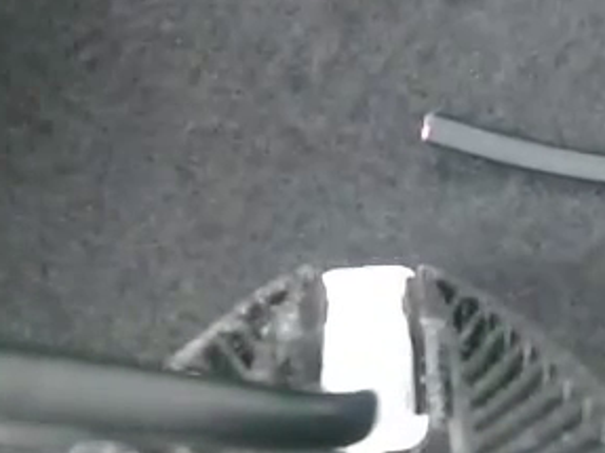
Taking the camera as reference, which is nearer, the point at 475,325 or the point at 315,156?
the point at 475,325

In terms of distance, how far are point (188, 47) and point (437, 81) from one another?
0.139 feet

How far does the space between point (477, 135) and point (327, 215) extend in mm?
29

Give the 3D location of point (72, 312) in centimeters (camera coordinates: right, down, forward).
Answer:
(-3.7, 1.4, 16.4)

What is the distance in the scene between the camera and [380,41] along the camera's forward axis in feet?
0.533

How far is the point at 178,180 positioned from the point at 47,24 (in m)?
0.033

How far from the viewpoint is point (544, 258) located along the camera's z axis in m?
0.163

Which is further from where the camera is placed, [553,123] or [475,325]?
[553,123]

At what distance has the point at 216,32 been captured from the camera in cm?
16.3

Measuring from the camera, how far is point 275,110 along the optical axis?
0.163 m

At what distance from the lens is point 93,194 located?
0.537 ft

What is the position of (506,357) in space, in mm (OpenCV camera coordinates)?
(23, 15, 108)

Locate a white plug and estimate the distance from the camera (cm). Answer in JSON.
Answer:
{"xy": [367, 355], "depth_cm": 11.9}

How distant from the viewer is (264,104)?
0.163m

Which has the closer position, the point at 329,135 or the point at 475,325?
the point at 475,325

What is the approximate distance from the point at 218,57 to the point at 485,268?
58 millimetres

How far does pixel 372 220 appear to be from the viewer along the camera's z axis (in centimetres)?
16.3

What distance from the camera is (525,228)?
16.3cm
